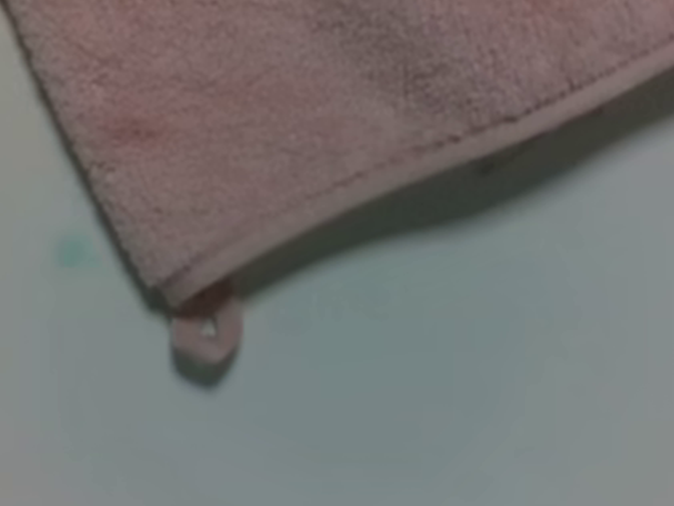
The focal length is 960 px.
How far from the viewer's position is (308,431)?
0.829ft

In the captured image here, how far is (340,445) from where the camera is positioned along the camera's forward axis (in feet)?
0.84

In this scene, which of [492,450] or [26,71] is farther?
[492,450]

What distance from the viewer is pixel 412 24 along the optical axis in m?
0.23

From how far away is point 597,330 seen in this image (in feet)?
0.91

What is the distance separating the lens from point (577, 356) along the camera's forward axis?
276 millimetres

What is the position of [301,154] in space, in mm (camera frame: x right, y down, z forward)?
(-8, -24, 233)

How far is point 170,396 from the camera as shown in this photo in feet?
0.79

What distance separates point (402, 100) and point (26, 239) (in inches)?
3.79

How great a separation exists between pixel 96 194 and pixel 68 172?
11 mm

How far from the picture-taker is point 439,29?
23.4 cm

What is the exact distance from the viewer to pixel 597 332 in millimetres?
278

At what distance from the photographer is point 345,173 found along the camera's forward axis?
233 millimetres

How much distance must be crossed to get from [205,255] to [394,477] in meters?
0.08

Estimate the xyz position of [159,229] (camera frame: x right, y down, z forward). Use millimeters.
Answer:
(-42, -5, 225)

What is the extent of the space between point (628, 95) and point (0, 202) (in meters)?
0.17

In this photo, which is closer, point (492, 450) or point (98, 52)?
point (98, 52)

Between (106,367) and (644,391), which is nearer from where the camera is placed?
(106,367)

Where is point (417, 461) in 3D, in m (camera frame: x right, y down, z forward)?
(0.022, 0.057, 0.262)

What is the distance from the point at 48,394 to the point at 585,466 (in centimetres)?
15.1

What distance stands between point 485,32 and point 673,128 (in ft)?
0.26
